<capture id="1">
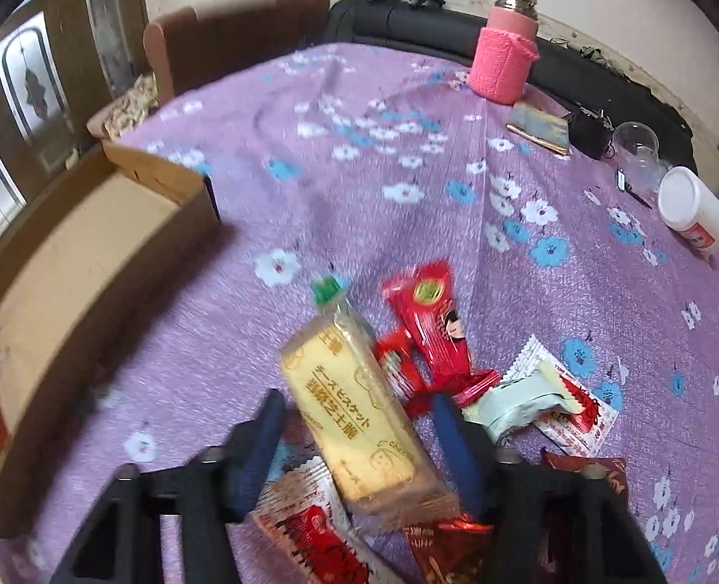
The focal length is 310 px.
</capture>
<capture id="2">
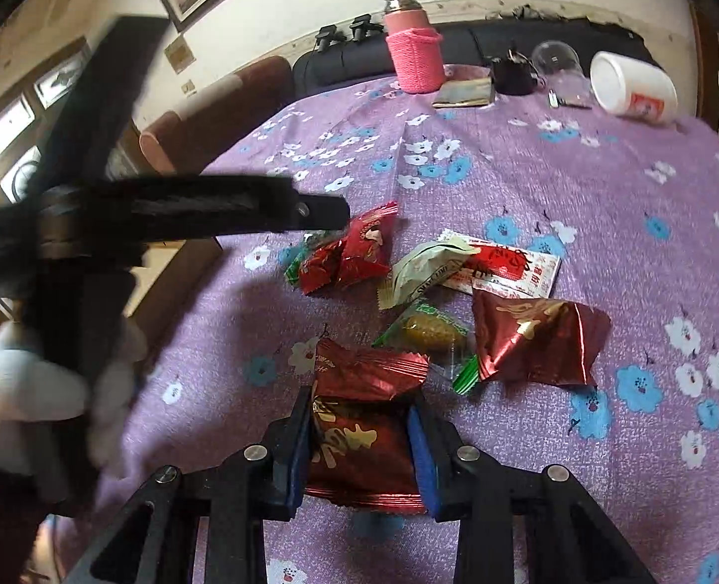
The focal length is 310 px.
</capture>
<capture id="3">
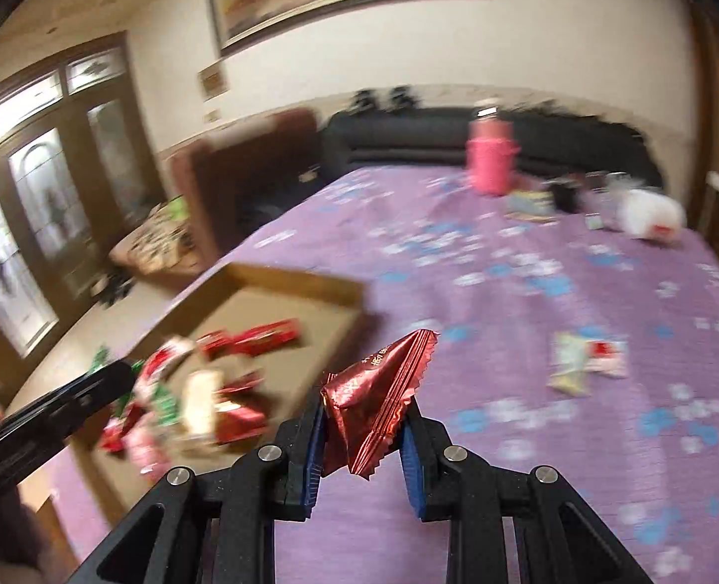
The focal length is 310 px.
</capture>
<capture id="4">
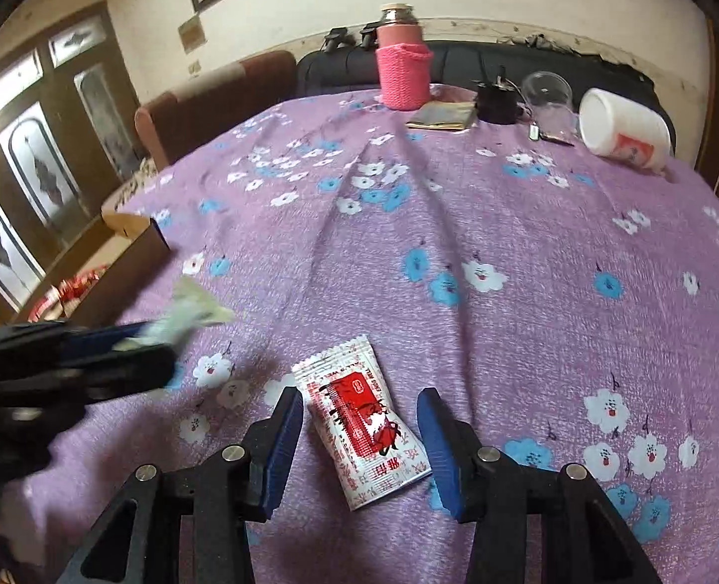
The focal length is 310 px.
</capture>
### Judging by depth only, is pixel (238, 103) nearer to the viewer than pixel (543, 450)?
nope

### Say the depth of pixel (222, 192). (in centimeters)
Approximately 29.9 cm.

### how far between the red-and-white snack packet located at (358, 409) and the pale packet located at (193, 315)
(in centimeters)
Around 8.2 cm.

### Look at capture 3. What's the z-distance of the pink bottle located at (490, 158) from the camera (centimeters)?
Close to 48.4 cm.

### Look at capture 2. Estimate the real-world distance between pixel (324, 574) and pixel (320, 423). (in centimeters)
About 6.9 cm.

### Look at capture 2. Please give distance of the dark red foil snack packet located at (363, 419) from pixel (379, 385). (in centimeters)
The distance is about 1.3 cm.

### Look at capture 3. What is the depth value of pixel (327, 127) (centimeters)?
It's roughly 157.0 cm from the lens.

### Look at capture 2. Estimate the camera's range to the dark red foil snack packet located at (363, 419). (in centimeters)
The camera is 9.8 cm from the dark red foil snack packet located at (363, 419).

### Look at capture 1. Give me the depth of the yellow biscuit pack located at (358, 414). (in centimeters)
It's roughly 10.2 cm from the lens.

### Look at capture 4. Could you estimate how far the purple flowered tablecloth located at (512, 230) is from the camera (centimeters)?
I'd estimate 18.6 cm.

